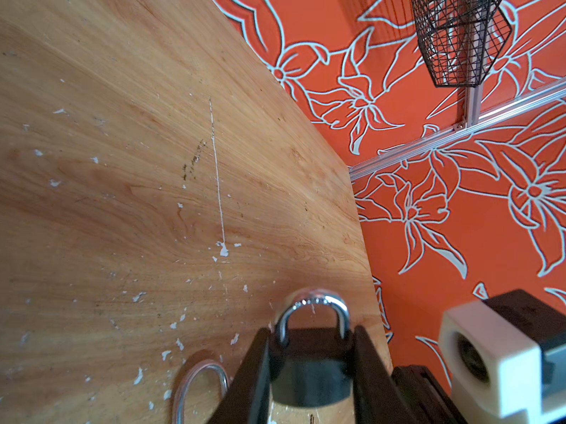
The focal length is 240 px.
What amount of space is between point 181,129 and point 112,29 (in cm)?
8.8

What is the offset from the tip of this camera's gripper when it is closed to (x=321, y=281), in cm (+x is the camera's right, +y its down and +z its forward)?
(5.6, 6.0, 30.5)

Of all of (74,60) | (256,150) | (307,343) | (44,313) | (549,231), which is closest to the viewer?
(307,343)

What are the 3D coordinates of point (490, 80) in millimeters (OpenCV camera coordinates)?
(533, -315, 544)

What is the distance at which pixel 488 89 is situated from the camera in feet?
1.86

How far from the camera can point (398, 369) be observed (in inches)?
6.31

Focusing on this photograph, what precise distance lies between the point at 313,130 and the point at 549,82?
2.150 ft

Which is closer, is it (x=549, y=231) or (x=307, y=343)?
(x=307, y=343)

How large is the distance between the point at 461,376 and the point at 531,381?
0.094ft

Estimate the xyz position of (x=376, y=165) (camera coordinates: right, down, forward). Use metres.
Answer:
(0.338, -0.157, 0.817)

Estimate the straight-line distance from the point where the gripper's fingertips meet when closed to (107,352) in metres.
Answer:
0.13

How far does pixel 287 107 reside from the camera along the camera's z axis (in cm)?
49.5

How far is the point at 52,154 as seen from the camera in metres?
0.16

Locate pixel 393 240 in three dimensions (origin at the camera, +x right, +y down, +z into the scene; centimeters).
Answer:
(35.6, 8.5, 73.3)

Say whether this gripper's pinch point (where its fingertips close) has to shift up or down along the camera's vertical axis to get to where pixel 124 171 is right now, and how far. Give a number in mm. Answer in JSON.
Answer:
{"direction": "up", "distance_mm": 76}

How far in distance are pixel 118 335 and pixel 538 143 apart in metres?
0.92

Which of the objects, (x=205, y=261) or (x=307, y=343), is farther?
(x=205, y=261)

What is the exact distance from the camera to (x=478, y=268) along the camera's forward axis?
23.03 inches

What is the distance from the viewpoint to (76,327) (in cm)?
14.6

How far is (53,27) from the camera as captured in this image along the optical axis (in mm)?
179

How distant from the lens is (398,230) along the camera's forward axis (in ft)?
2.40

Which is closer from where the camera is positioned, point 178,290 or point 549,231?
point 178,290

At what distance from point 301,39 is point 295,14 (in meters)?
0.04

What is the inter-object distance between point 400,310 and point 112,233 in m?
0.73

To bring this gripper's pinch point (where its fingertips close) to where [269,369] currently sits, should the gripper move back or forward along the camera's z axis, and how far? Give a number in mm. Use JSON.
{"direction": "back", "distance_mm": 17}

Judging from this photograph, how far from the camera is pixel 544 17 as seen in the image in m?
0.41

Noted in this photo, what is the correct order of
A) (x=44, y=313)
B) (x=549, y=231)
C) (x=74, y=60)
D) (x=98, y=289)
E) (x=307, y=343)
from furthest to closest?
(x=549, y=231)
(x=74, y=60)
(x=98, y=289)
(x=44, y=313)
(x=307, y=343)
